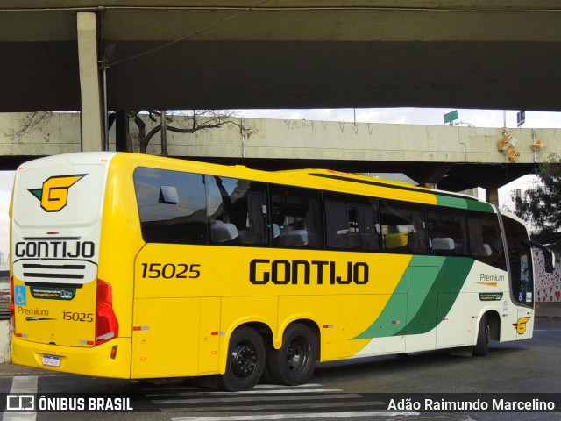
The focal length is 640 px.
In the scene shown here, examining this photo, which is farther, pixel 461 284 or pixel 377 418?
pixel 461 284

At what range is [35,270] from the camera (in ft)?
29.1

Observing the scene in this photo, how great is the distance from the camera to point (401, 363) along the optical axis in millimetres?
13984

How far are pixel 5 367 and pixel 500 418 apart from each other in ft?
32.4

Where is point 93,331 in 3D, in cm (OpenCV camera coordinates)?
(-236, 153, 807)

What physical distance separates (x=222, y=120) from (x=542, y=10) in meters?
18.1

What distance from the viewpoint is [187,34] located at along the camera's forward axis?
53.6ft

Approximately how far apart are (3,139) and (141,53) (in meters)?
14.8

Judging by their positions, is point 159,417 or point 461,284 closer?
point 159,417

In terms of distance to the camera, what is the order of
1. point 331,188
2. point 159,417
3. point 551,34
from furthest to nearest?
point 551,34, point 331,188, point 159,417

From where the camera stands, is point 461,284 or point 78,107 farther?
point 78,107

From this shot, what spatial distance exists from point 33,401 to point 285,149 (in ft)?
78.7

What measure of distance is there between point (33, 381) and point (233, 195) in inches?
196

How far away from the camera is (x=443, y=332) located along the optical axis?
44.5 feet

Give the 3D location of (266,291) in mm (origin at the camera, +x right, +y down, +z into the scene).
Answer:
(-216, 1287, 10141)

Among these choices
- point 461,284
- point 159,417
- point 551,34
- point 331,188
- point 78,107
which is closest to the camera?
point 159,417

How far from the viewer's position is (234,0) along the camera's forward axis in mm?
15477

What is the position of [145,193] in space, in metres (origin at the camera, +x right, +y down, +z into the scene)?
(-1.82, -0.23, 8.57)

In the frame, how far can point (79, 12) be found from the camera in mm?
15555

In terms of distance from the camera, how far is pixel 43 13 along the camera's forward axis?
15562mm

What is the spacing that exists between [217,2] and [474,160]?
75.6 ft

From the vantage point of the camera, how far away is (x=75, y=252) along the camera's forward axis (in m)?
8.40

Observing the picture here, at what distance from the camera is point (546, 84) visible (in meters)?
19.7
